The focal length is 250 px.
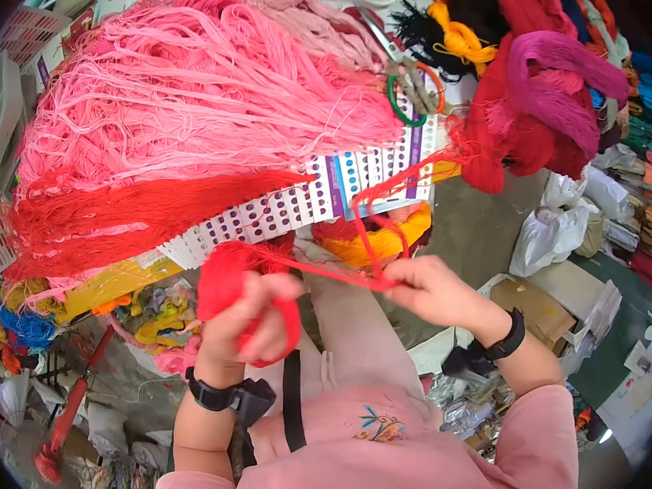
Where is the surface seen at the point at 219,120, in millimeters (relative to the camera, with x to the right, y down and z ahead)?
(-125, -148, 252)

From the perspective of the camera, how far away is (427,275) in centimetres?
21.7

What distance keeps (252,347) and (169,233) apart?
252 millimetres

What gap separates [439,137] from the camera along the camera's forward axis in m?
0.383

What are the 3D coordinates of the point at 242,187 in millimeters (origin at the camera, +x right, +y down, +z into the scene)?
(-113, -78, 323)

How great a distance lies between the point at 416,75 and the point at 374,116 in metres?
0.118

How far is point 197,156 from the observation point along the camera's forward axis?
268 mm

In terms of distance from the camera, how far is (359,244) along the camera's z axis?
2.490 feet

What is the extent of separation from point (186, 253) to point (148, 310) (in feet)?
2.617

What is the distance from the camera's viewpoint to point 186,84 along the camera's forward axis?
0.697 feet

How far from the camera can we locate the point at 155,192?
0.264 meters

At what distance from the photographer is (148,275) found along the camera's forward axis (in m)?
0.358

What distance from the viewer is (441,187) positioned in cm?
108.6

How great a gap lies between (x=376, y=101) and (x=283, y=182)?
0.178 metres

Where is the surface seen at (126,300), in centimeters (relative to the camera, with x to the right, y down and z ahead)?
(-67.3, 18.9, 63.4)

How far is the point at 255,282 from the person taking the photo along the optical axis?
0.603 feet

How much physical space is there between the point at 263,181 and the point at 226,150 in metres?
0.069

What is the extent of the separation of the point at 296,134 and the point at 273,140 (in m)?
0.030
